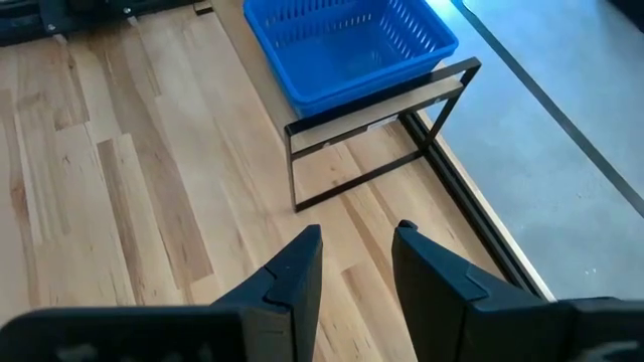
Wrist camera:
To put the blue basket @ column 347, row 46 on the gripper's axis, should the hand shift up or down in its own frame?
up
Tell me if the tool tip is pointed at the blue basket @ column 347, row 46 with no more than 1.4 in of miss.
no
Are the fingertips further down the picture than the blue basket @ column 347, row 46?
yes
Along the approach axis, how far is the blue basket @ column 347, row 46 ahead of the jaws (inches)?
~11.2 in
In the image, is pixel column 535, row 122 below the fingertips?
no
